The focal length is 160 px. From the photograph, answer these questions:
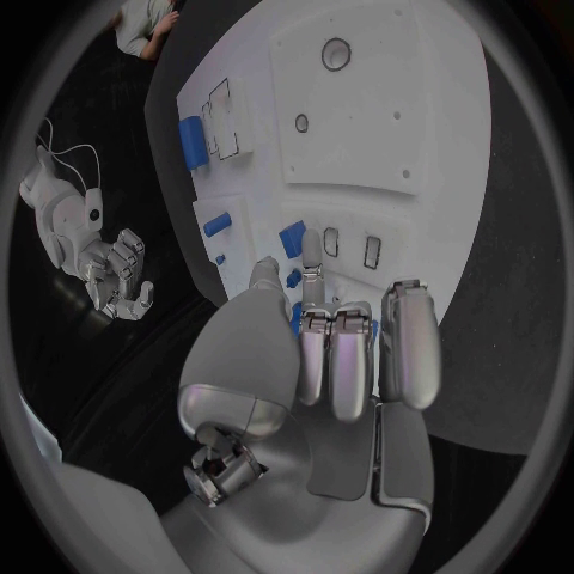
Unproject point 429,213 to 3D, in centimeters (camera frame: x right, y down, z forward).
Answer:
(10.0, -4.4, 8.6)

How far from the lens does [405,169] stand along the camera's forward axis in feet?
0.259

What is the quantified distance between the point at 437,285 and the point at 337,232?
0.306 feet

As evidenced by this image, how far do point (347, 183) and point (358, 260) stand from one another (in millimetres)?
52

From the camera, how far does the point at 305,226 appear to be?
0.148m

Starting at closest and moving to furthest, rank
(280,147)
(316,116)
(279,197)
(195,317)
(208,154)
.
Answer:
(316,116), (280,147), (279,197), (208,154), (195,317)

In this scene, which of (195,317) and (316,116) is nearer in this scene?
(316,116)

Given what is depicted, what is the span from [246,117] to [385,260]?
0.567 feet

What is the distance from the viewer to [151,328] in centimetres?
96.6

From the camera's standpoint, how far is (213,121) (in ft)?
0.465

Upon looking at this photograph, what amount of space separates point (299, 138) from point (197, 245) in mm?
335

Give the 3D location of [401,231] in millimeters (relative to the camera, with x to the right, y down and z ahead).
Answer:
(80, -34, 99)

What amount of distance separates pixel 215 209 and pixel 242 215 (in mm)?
57

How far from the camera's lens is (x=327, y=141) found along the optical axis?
0.330 ft

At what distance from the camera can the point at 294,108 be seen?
0.099 meters

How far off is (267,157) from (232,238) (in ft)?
0.358

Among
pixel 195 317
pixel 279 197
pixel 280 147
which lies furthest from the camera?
pixel 195 317

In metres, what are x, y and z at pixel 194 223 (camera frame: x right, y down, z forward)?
(-0.211, -0.118, 0.311)

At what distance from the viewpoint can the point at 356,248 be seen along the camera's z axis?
12.8 centimetres

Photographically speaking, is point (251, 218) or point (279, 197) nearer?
point (279, 197)

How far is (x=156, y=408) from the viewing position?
623 millimetres

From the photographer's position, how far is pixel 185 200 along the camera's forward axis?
11.59 inches

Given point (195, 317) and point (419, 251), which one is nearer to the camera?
point (419, 251)
